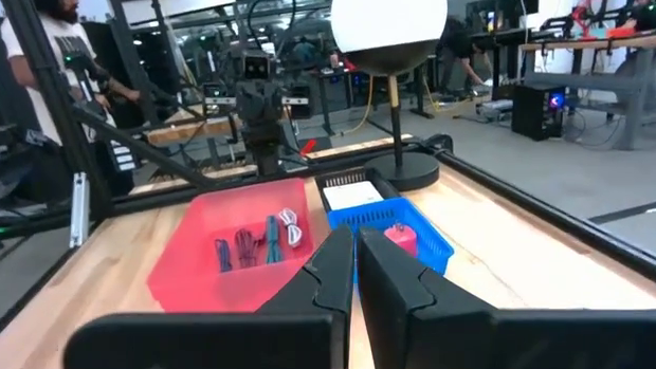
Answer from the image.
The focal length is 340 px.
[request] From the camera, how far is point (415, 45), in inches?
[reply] Maybe 21.5 in.
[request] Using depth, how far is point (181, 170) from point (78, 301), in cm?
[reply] Approximately 32.2 cm.
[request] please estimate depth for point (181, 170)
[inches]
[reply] I'd estimate 28.2 in.
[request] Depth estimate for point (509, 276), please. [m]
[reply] Roughly 0.386 m.
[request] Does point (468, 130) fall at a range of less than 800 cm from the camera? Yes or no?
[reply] Yes
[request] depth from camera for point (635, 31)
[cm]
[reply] Looks like 251.1 cm.
